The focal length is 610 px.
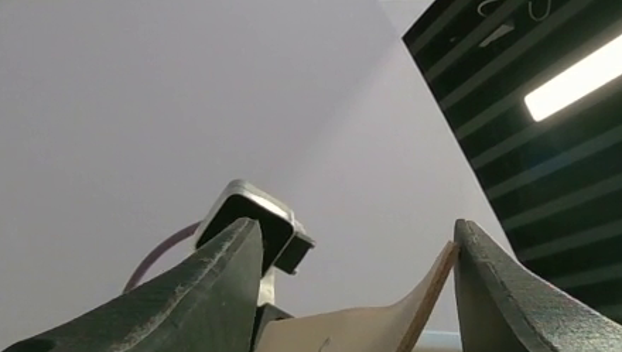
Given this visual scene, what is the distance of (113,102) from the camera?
0.836m

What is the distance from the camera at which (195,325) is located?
94 millimetres

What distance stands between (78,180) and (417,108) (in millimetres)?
502

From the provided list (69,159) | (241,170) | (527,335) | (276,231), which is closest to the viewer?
(527,335)

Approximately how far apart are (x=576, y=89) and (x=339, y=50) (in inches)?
56.23

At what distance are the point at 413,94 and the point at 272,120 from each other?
243 mm

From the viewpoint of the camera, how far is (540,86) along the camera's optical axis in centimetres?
219.9

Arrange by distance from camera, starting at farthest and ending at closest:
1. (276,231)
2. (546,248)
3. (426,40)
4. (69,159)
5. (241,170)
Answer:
(426,40) > (546,248) > (241,170) > (69,159) > (276,231)

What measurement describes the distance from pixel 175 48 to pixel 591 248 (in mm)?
1943

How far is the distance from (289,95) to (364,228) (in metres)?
0.224

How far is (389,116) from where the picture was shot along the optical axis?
951 millimetres

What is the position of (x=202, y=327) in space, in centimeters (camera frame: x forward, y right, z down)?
(9.8, -1.6, 2.3)

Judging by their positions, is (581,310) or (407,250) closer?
(581,310)

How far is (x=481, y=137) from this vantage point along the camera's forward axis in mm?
2609

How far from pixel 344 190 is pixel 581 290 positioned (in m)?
1.893

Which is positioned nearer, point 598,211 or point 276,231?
point 276,231

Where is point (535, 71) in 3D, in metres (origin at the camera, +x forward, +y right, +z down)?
(2.248, 0.857, -0.400)

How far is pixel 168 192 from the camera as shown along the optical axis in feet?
2.688

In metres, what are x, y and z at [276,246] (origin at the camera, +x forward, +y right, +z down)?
(0.337, -0.018, 0.038)

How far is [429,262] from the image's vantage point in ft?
2.907

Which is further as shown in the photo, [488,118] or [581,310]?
[488,118]

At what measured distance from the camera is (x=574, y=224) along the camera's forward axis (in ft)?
7.563

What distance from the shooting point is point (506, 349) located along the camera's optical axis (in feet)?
0.263
